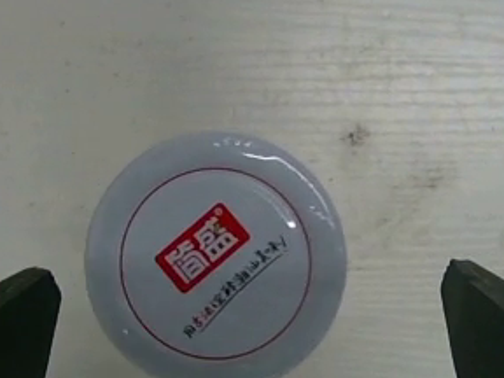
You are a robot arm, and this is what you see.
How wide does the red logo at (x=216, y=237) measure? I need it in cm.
1.1 cm
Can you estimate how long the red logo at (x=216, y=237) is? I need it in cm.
2.0 cm
